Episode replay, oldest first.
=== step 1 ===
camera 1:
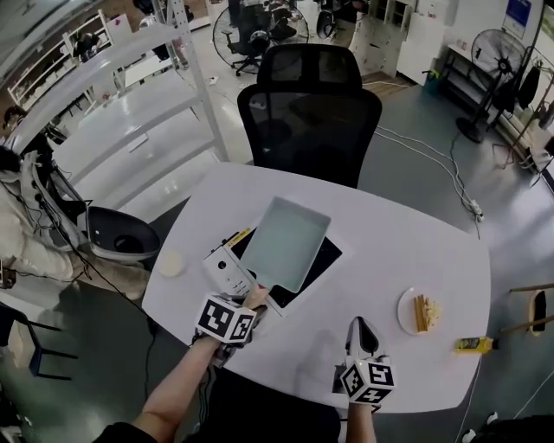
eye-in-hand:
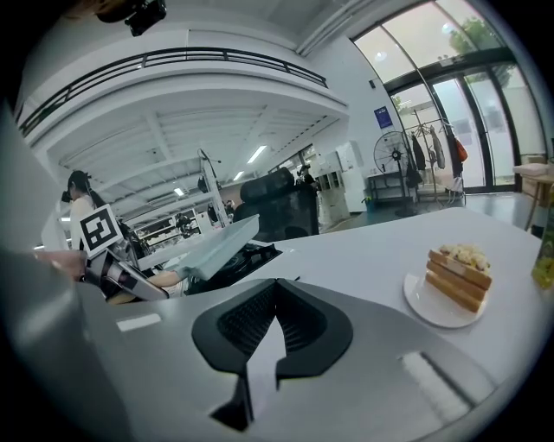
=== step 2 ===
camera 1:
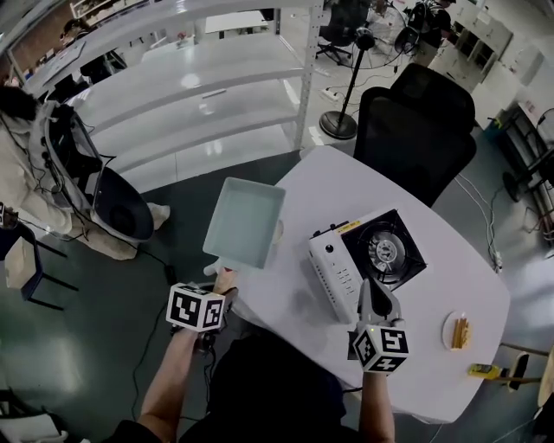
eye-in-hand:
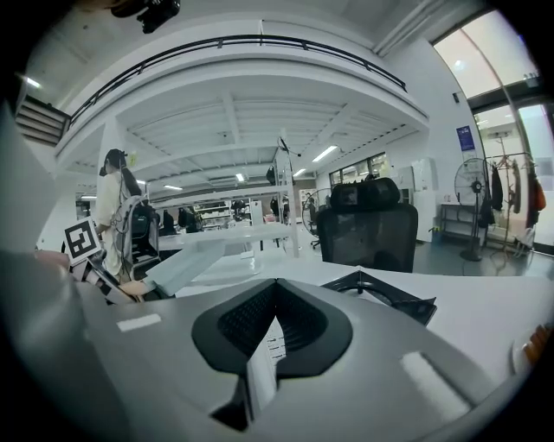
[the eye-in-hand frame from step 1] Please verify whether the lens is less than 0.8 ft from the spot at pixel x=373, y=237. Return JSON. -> {"value": false}
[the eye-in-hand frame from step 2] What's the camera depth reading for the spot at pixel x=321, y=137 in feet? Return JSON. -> {"value_ft": 9.0}
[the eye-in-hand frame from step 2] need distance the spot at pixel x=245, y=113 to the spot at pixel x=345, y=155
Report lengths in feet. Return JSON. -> {"value_ft": 12.0}
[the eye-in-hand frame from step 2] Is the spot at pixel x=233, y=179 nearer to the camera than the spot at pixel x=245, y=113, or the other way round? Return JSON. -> {"value": "spot at pixel x=245, y=113"}
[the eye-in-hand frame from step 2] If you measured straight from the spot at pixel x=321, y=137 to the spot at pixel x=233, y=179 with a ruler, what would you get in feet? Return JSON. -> {"value_ft": 10.5}
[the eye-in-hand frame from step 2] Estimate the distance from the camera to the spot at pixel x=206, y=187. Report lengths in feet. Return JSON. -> {"value_ft": 14.6}
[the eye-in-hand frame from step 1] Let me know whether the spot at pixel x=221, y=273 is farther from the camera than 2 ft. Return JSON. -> {"value": false}
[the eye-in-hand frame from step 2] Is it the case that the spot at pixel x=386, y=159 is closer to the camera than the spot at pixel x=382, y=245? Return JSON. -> {"value": false}
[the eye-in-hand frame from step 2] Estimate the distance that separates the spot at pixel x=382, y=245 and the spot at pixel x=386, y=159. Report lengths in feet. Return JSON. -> {"value_ft": 12.4}
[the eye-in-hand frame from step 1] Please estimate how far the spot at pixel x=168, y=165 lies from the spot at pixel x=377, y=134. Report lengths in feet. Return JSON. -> {"value_ft": 12.2}
